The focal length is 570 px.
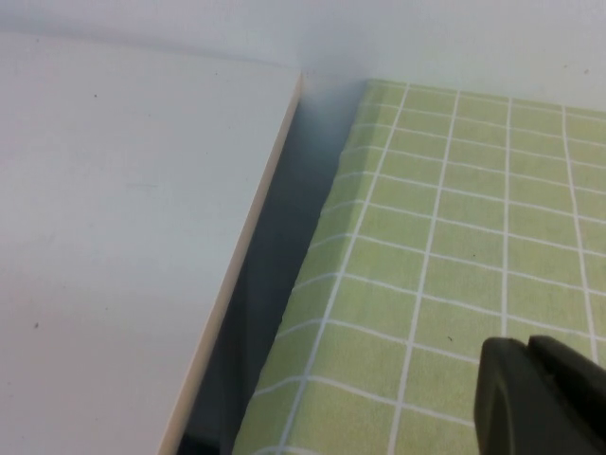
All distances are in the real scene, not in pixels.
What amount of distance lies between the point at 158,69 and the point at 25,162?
0.19m

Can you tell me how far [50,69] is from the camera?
0.55m

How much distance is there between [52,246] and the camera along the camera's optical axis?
14.10 inches

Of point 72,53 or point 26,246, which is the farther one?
point 72,53

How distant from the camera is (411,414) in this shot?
0.28m

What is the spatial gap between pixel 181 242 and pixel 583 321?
24.6 cm

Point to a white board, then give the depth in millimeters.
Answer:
(124, 238), 368 millimeters

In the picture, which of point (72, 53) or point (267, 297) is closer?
point (72, 53)

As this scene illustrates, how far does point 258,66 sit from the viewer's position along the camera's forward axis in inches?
23.17

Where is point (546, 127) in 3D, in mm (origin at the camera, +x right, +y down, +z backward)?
(220, -96, -512)

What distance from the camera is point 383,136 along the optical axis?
19.12 inches

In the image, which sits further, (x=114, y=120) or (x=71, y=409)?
(x=114, y=120)

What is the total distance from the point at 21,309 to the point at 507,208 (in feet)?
1.06

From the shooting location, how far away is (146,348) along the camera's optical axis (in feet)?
0.99

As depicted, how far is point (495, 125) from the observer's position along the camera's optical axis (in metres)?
0.51

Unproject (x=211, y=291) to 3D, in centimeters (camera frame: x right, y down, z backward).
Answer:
(-5.2, 3.3, -33.6)

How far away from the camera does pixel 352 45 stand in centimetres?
55.9

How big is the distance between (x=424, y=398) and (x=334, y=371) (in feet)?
0.15
